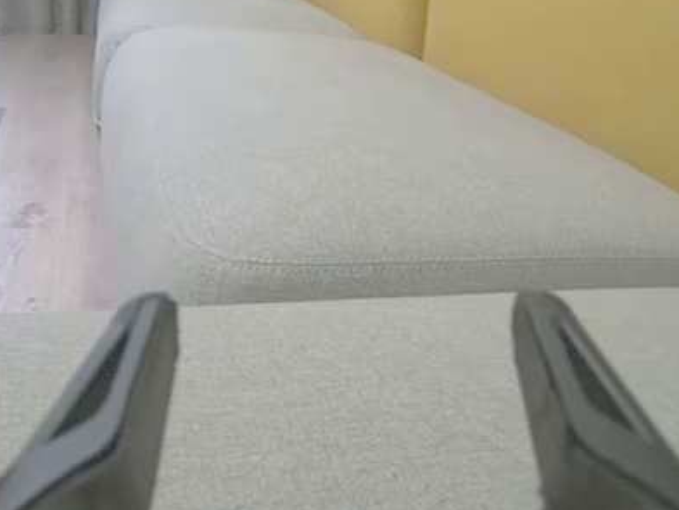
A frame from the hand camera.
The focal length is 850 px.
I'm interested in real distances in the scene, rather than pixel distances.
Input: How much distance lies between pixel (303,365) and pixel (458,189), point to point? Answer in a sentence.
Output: The direct distance between pixel (303,365) and pixel (458,189) works out to 387 mm.
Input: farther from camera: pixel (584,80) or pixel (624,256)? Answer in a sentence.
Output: As for pixel (584,80) and pixel (624,256), the farther away is pixel (584,80).
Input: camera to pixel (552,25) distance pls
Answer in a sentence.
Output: The camera is separated from pixel (552,25) by 1221 mm.
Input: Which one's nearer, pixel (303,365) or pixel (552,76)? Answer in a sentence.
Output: Comparing pixel (303,365) and pixel (552,76), the smaller distance from the camera belongs to pixel (303,365).
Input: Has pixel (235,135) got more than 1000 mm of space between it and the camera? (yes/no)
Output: No.
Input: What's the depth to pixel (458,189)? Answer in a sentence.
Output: The depth of pixel (458,189) is 734 mm.
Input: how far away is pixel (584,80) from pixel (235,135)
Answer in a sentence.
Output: The segment joining pixel (235,135) and pixel (584,80) has a length of 541 mm.
